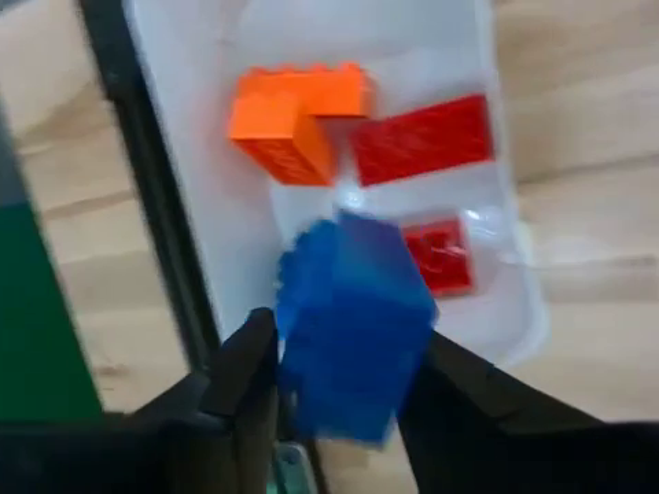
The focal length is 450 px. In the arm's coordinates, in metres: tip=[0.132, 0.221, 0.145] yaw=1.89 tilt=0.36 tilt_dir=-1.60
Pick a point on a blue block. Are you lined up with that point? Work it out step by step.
Blue block: pixel (350, 330)
Spot straight below the gripper: (333, 328)
Error right in the picture ≈ 0.011 m
Error up in the picture ≈ 0.013 m
Picture right, in the arm's axes = (cos(yaw), sin(yaw)) = (cos(1.89), sin(1.89)) = (-0.314, 0.949)
Picture up, in the arm's axes = (-sin(yaw), cos(yaw)) = (-0.949, -0.314)
Move = error right · picture right + error up · picture up = 0.011 · (-0.314, 0.949) + 0.013 · (-0.949, -0.314) = (-0.016, 0.006) m
Target = tip + move = (0.132, 0.221) + (-0.016, 0.006) = (0.116, 0.227) m
Length of the move = √((-0.016)² + 0.006²) = 0.017 m
Lined up (within 0.02 m)? 0.017 < 0.02, so yes
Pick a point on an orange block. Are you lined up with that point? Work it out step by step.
Orange block: pixel (291, 117)
Spot straight below the gripper: (333, 328)
Error right in the picture ≈ -0.045 m
Error up in the picture ≈ 0.057 m
Picture right, in the arm's axes = (cos(yaw), sin(yaw)) = (cos(1.89), sin(1.89)) = (-0.314, 0.949)
Picture up, in the arm's axes = (-sin(yaw), cos(yaw)) = (-0.949, -0.314)
Move = error right · picture right + error up · picture up = -0.045 · (-0.314, 0.949) + 0.057 · (-0.949, -0.314) = (-0.040, -0.061) m
Target = tip + move = (0.132, 0.221) + (-0.040, -0.061) = (0.092, 0.160) m
Length of the move = √((-0.040)² + (-0.061)²) = 0.073 m
Lined up (within 0.02 m)? 0.073 ≥ 0.02, so no
